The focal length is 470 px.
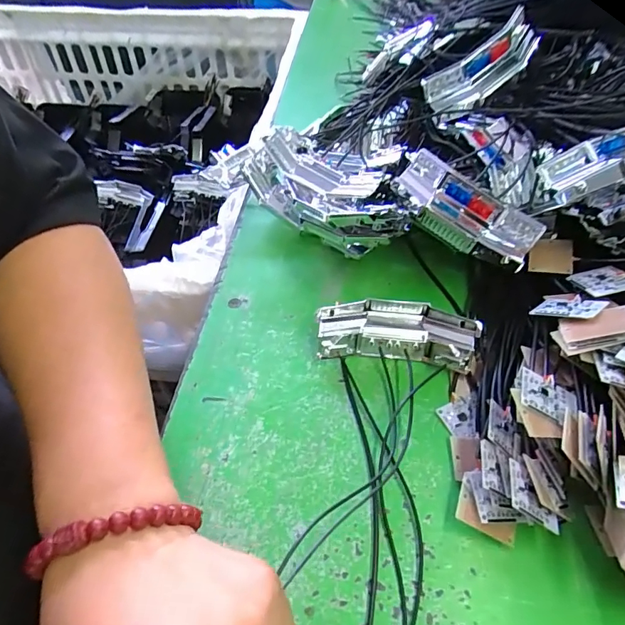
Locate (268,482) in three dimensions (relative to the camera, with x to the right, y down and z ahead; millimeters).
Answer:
(-24, 94, 256)

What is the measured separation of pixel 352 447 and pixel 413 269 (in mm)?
155

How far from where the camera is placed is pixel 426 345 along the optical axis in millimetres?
299

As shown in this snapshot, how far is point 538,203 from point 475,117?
0.287ft

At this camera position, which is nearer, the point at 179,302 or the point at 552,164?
the point at 552,164

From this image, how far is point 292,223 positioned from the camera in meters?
0.382

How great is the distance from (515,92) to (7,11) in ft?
3.307

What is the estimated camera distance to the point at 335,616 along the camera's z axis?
0.216 metres

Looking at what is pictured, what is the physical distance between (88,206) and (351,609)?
0.256 metres

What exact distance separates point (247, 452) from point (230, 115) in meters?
0.737

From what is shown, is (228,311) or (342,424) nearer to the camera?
(342,424)

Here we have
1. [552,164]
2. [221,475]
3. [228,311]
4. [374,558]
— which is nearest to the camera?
[374,558]

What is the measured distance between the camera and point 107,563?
0.170 m

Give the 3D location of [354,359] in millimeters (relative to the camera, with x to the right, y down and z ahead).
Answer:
(27, 31, 307)

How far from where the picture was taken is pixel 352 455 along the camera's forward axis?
0.872 ft

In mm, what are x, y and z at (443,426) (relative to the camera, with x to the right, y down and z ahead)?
(78, 67, 278)

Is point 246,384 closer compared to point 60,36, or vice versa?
point 246,384

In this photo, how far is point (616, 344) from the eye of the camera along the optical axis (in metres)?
0.229

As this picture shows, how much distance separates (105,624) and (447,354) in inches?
8.77

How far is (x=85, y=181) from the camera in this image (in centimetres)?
27.2

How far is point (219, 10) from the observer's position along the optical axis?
31.97 inches

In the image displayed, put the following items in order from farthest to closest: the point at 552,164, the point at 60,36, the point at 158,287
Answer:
the point at 60,36 → the point at 158,287 → the point at 552,164

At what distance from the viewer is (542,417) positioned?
0.751 feet
